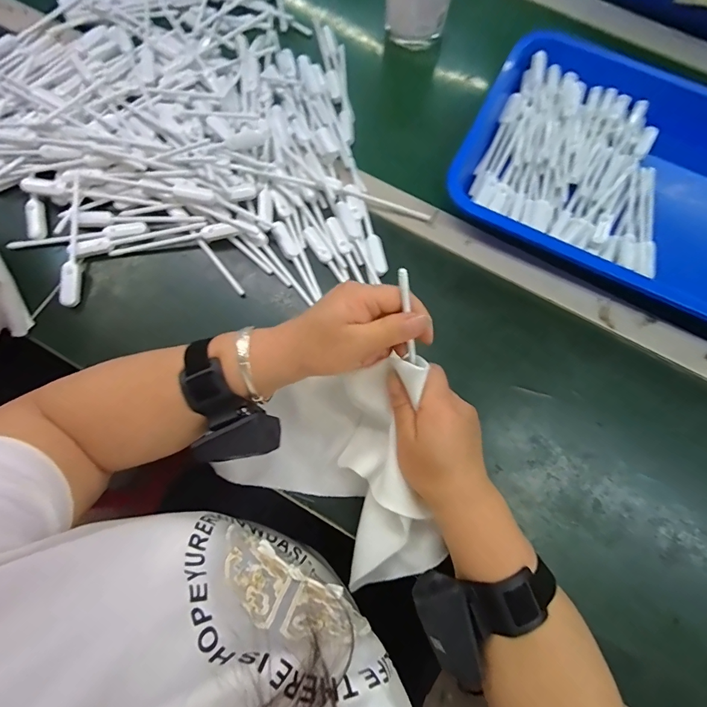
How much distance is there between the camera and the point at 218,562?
0.897 feet

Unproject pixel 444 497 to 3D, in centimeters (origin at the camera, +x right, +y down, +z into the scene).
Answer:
(6.5, 10.4, 27.6)

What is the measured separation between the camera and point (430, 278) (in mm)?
415

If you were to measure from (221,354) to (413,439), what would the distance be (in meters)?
0.159

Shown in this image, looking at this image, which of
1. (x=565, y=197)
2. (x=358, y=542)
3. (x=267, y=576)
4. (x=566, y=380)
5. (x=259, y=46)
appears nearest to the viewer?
(x=267, y=576)

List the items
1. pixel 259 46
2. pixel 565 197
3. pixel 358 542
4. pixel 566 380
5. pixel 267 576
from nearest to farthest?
pixel 267 576
pixel 358 542
pixel 566 380
pixel 565 197
pixel 259 46

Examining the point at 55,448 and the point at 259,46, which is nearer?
the point at 55,448

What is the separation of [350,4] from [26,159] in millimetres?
518

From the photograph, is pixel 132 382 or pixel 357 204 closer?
pixel 132 382

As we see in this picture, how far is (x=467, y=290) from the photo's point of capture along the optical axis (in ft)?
1.357

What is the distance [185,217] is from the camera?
0.403 m

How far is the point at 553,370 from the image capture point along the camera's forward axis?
1.256ft

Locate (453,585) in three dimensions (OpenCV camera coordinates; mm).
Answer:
(68, 159, 263)

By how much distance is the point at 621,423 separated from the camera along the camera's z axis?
0.358 metres

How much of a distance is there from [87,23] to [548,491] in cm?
73.7

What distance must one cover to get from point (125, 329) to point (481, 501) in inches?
14.55

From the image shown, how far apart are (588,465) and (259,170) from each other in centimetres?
44.4

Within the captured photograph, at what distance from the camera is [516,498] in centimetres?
35.4

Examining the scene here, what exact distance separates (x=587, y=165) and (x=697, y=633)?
1.499 feet

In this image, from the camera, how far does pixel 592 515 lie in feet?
1.142

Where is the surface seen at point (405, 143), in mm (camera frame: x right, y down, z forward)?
(79, -319, 583)

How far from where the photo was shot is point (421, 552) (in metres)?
0.319
